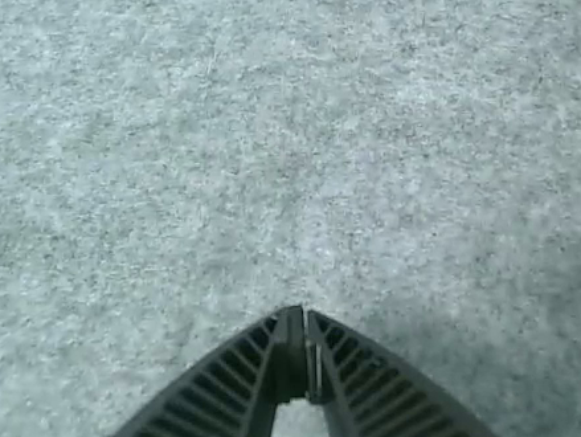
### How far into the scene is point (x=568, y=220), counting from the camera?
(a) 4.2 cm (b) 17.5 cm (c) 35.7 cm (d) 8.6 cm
(b) 17.5 cm

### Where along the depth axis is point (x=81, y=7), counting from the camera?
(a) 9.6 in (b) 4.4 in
(a) 9.6 in

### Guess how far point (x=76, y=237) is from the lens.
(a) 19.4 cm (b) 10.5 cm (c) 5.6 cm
(a) 19.4 cm

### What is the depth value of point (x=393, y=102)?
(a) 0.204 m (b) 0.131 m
(a) 0.204 m

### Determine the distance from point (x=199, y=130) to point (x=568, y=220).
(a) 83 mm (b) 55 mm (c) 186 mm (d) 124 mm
(d) 124 mm

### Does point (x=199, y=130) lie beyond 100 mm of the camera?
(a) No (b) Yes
(b) Yes

